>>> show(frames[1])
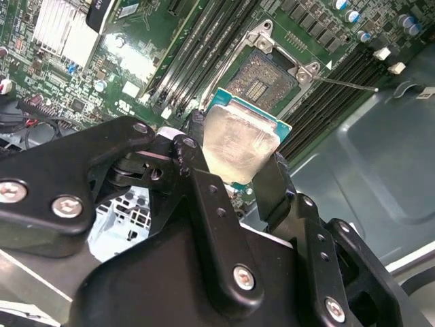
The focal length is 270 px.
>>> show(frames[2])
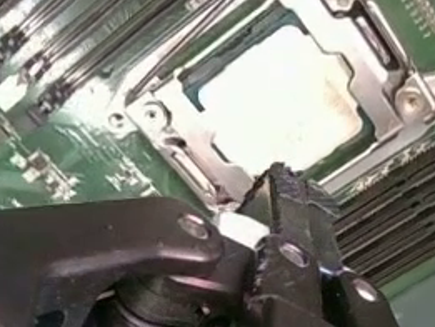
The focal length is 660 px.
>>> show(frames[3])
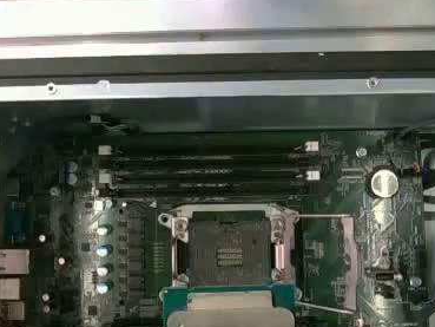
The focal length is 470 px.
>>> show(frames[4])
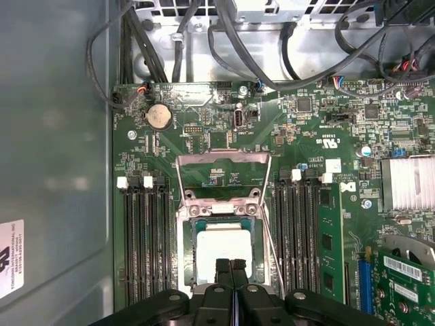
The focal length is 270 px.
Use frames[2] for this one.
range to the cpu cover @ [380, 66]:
8.2 inches
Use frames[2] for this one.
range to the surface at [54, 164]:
9.2 inches
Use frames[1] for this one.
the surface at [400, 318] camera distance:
3.1 inches
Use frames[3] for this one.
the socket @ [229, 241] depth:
13.4 inches
